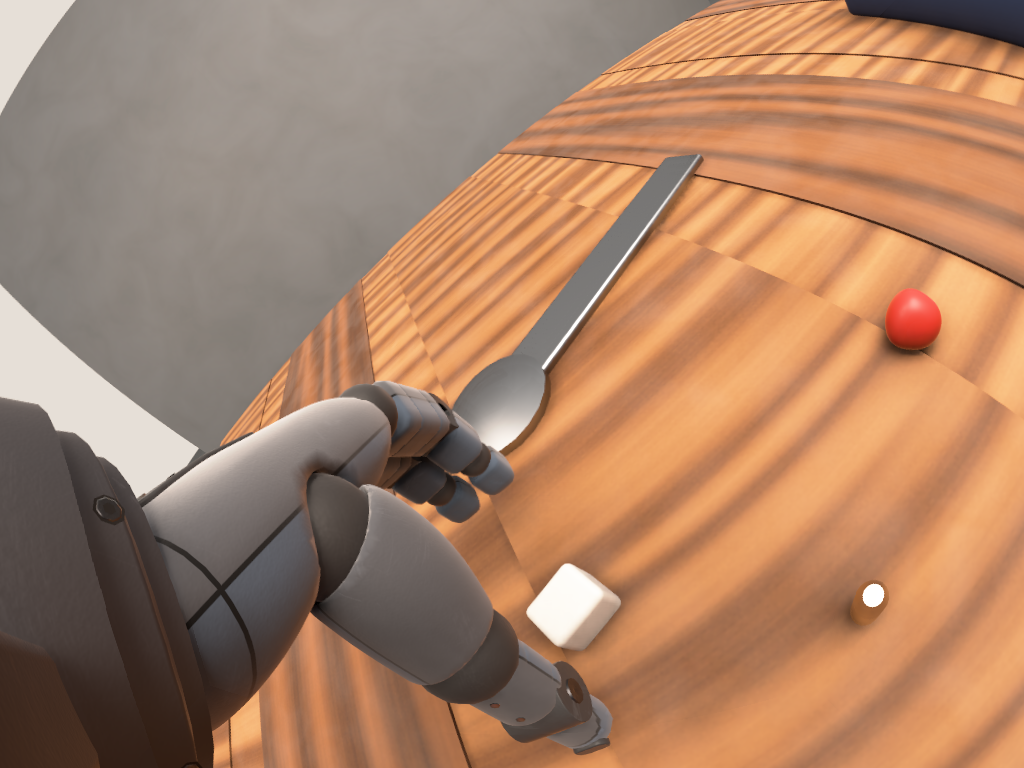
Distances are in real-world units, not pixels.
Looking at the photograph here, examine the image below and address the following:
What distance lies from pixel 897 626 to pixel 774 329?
5.17 inches

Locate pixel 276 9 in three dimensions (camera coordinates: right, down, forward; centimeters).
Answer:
(-117.7, -187.2, 144.9)

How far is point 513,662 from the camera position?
0.078 meters

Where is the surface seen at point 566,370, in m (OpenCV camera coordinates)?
(0.030, -0.007, 0.244)

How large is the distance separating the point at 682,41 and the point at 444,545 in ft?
2.540

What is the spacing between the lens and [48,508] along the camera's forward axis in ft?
0.076

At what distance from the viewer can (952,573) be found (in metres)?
0.078

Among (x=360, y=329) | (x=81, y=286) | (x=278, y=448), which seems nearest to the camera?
(x=278, y=448)

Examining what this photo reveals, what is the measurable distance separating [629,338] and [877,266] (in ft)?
0.440

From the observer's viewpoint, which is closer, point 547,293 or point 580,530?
point 580,530

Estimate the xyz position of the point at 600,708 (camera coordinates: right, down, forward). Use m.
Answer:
(0.023, 0.084, 0.093)

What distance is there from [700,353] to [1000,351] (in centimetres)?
13.8

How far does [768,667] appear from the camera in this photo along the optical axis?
10.2 cm

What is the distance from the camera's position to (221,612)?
0.040 m

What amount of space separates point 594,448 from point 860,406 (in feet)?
0.383

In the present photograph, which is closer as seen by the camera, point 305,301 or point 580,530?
point 580,530

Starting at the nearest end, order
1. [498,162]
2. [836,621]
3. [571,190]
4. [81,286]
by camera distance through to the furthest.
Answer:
[836,621]
[571,190]
[498,162]
[81,286]

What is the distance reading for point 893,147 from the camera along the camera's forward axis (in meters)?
0.172

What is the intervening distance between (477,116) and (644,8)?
4.441 feet

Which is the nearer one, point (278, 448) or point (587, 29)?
point (278, 448)

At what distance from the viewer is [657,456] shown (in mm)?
176

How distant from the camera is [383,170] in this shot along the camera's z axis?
2099 millimetres

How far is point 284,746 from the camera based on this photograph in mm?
189
